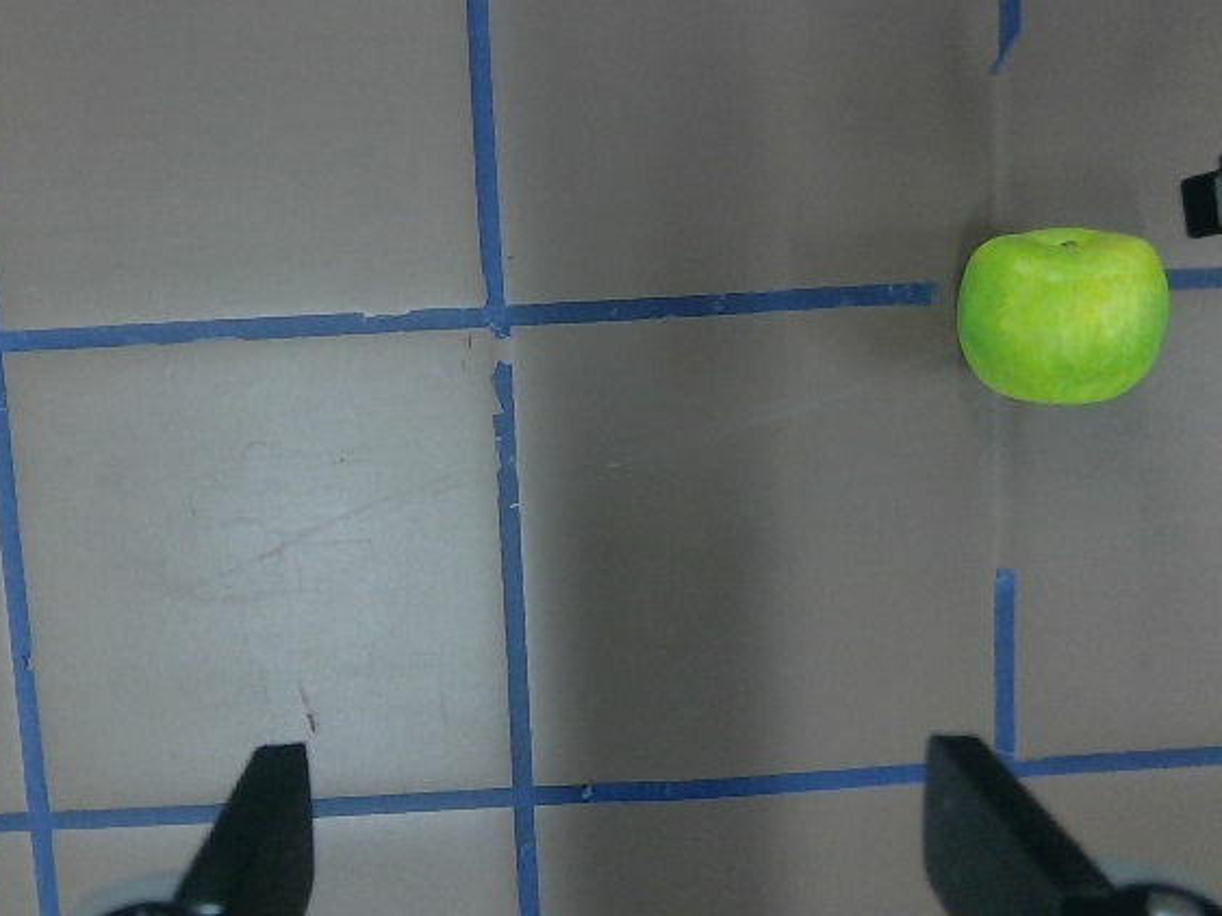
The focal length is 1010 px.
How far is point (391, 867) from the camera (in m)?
0.504
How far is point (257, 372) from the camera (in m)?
0.476
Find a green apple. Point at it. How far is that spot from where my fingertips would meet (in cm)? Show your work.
Where the fingertips would meet: pixel (611, 760), depth ≈ 16.0 cm
Green apple: pixel (1060, 307), depth ≈ 40.4 cm
Ahead = object depth − fingertip depth = 40.4 − 16.0 = 24.4 cm
Right of the fingertips ≈ 19.9 cm
Down from the fingertips ≈ -9.4 cm
Distance = √(ahead² + right² + down²) = √(24.4² + 19.9² + (-9.4)²) = 32.9 cm
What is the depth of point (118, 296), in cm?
47.1
